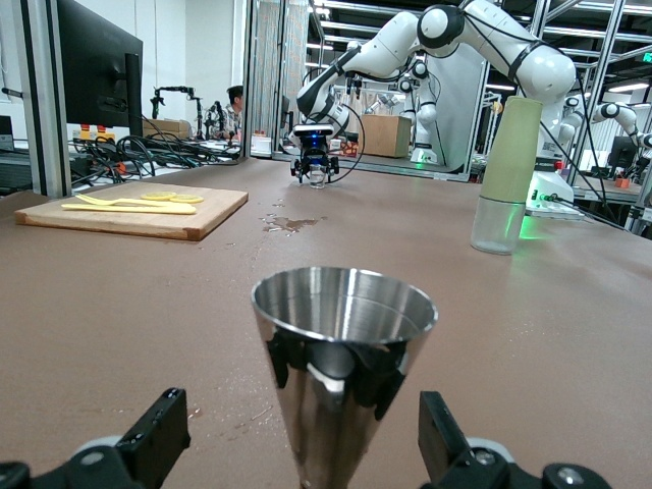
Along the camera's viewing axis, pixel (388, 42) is 1.094 meters out.
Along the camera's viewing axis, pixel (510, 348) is 0.328 meters out.
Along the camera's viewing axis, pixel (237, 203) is 0.726 meters out.
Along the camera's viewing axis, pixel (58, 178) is 0.628 meters out.
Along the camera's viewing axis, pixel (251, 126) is 1.726 meters out.
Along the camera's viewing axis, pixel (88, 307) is 0.320 meters out.
